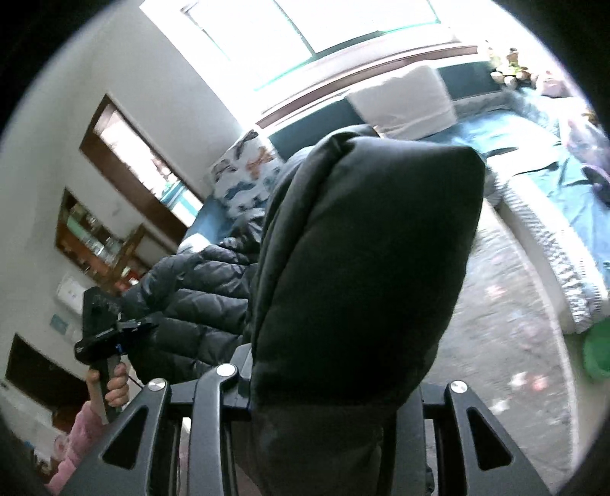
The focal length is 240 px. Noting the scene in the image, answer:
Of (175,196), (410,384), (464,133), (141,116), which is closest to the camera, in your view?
(410,384)

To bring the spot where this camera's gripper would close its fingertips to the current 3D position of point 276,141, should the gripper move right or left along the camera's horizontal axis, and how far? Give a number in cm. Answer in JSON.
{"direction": "left", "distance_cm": 23.1}

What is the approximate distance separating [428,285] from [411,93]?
1.715m

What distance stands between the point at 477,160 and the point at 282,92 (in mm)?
2520

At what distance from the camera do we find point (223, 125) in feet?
5.485

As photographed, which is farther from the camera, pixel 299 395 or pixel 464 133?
pixel 464 133

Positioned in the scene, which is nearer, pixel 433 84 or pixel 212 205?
pixel 433 84

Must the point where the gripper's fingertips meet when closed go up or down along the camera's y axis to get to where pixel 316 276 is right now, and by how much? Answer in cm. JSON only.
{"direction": "up", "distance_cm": 3.4}

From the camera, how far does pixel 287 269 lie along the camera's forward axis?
2.53 inches

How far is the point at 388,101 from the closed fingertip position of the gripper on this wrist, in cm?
167.6

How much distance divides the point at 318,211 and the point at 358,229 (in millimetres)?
12

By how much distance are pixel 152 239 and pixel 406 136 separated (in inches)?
120.96

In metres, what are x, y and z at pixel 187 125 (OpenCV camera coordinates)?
(-1.047, -1.236, 1.621)

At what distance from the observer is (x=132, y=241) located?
2.349 meters

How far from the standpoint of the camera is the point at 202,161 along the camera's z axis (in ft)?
6.222

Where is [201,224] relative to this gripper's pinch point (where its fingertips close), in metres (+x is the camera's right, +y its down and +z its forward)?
(-0.788, -0.343, 1.495)

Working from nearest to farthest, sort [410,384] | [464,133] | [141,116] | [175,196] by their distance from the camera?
[410,384], [464,133], [141,116], [175,196]

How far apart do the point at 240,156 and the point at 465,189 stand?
190.9 cm

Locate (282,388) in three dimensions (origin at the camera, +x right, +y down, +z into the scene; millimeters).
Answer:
(-7, 36, 62)

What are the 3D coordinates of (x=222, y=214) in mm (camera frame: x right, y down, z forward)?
(-701, -421, 1847)

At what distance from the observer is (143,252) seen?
2.771 meters

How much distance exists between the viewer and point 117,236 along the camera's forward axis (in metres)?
2.532

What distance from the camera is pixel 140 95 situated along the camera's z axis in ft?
4.242

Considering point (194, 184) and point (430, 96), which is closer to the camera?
point (430, 96)

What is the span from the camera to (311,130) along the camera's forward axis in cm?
153.5

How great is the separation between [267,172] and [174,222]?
170.2 cm

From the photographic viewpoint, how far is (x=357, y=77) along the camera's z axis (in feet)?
4.696
